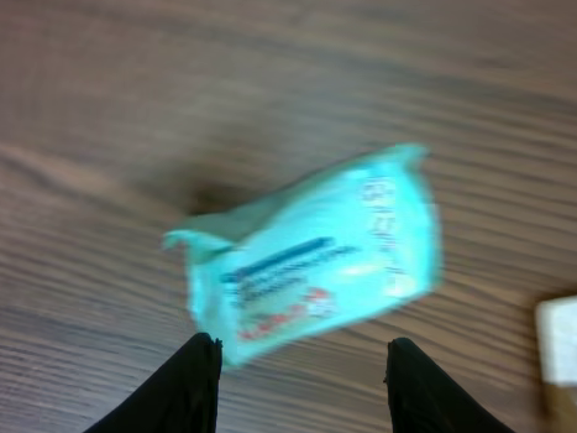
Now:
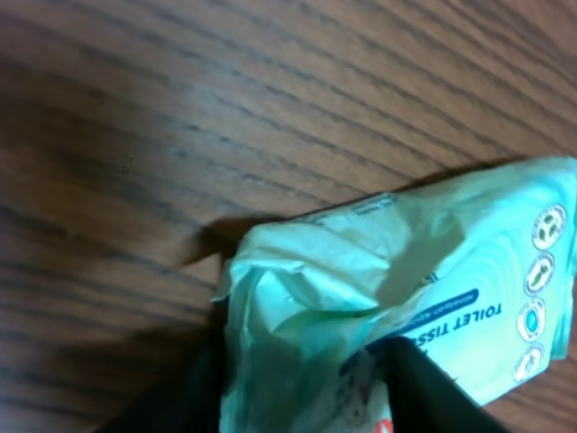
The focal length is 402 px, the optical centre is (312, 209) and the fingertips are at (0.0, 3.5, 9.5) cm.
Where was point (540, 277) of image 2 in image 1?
[380, 225]
